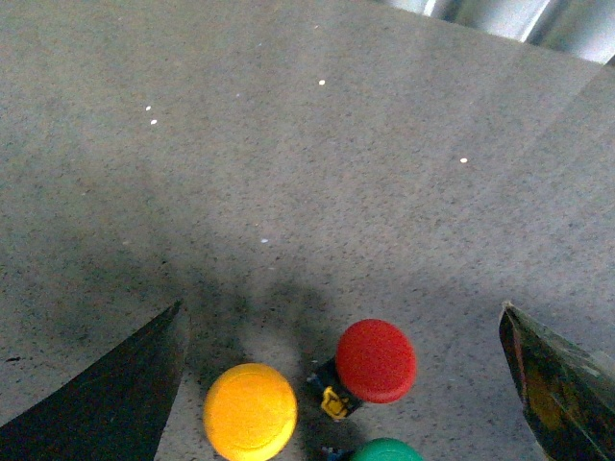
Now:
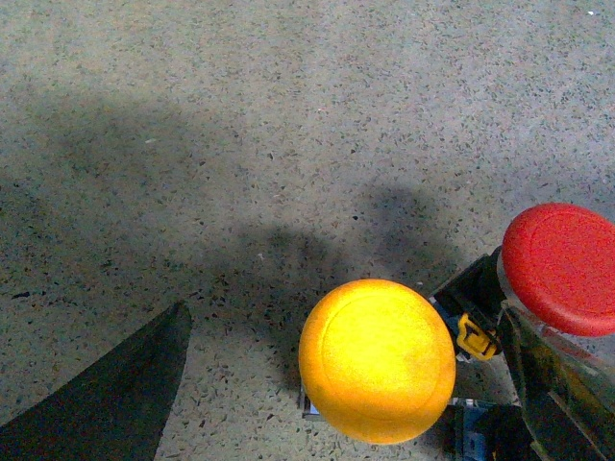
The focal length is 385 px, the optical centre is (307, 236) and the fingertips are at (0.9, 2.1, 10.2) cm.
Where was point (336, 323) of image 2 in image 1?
[226, 390]
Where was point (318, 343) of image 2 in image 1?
[214, 401]
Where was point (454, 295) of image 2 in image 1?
[323, 373]
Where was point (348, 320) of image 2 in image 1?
[233, 389]
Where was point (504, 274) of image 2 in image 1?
[336, 364]
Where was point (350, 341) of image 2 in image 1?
[230, 403]
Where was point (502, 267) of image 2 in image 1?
[337, 360]
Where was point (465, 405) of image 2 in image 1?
[328, 451]
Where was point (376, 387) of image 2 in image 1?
[242, 431]
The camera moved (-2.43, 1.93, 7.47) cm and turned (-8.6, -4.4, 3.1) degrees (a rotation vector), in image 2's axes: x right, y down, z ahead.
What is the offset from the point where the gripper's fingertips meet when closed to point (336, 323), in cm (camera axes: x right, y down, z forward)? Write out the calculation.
Same point in image 1: (226, 390)
Lens distortion: small
Corrected for the turn = (226, 390) rotated by (8.6, 4.4, -3.1) degrees = (266, 328)
Shift in x = 266 - 336 = -70 px
Pixels from centre = 266 - 307 = -41 px
Depth = (focal length * move right - pixels from centre * move ahead) / shift = (385 * (-2.43) - (-41) * 7.47) / (-70) = (-935.55 - (-306.27)) / (-70) = -629.28 / (-70) = 9.0 cm
Right of the camera = (x - centre x) * depth / focal length = (336 - 307) * 9.0 / 385 = 0.7 cm
Down from the camera = (y - centre y) * depth / focal length = (323 - 236) * 9.0 / 385 = 2.0 cm
From the fingertips = (right, down, depth) - fingertips = (0.7, 2.0, 9.0) - (0.9, 2.1, 10.2) = (-0.2, -0.1, -1.2) cm
Would the fingertips close on that exact spot? yes
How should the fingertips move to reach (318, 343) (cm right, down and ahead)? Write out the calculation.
Same point in image 1: (214, 401)
Lens distortion: small
Corrected for the turn = (214, 401) rotated by (8.6, 4.4, -3.1) degrees = (256, 338)
Shift in x = 256 - 318 = -62 px
Pixels from centre = 256 - 307 = -51 px
Depth = (focal length * move right - pixels from centre * move ahead) / shift = (385 * (-2.43) - (-51) * 7.47) / (-62) = (-935.55 - (-380.97)) / (-62) = -554.58 / (-62) = 8.9 cm
Right of the camera = (x - centre x) * depth / focal length = (318 - 307) * 8.9 / 385 = 0.3 cm
Down from the camera = (y - centre y) * depth / focal length = (343 - 236) * 8.9 / 385 = 2.5 cm
From the fingertips = (right, down, depth) - fingertips = (0.3, 2.5, 8.9) - (0.9, 2.1, 10.2) = (-0.6, 0.4, -1.3) cm
Would the fingertips close on that exact spot? yes
